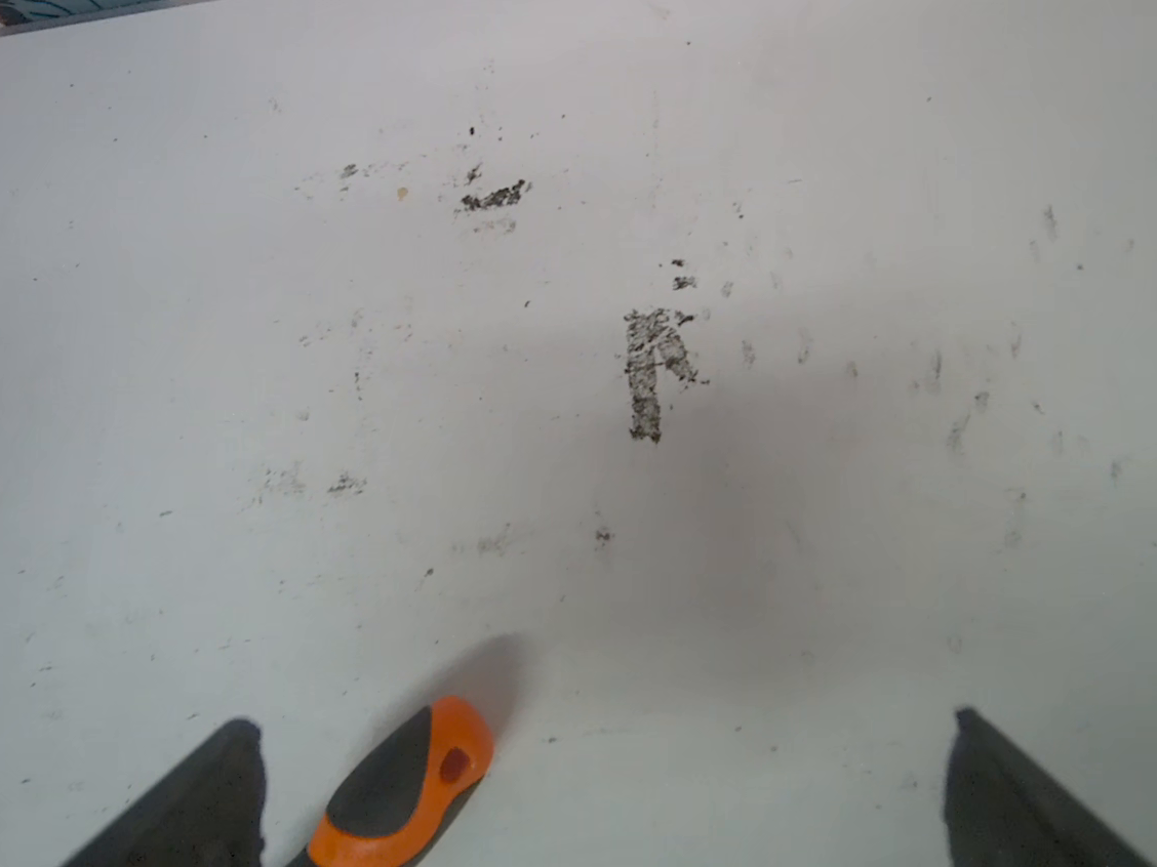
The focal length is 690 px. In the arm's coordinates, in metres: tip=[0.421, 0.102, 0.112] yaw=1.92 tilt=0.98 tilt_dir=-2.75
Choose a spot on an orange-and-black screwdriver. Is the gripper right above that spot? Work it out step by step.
Orange-and-black screwdriver: at (395, 807)
Going straight down, the gripper lands at: (628, 760)
Gap right in the picture ~ -0.053 m
Gap up in the picture ~ -0.009 m
Picture right, in the arm's axes = (cos(yaw), sin(yaw)) = (cos(1.92), sin(1.92)) = (-0.342, 0.940)
Picture up, in the arm's axes = (-sin(yaw), cos(yaw)) = (-0.940, -0.342)
Move = gap right * picture right + gap up * picture up = -0.053 * (-0.342, 0.940) + (-0.009) * (-0.940, -0.342) = (0.027, -0.047) m
Goal = tip + move = (0.421, 0.102) + (0.027, -0.047) = (0.448, 0.055) m
Distance to move = sqrt(0.027**2 + (-0.047)**2) = 0.054 m
Lined up (within 0.02 m)? 0.054 >= 0.02, so no
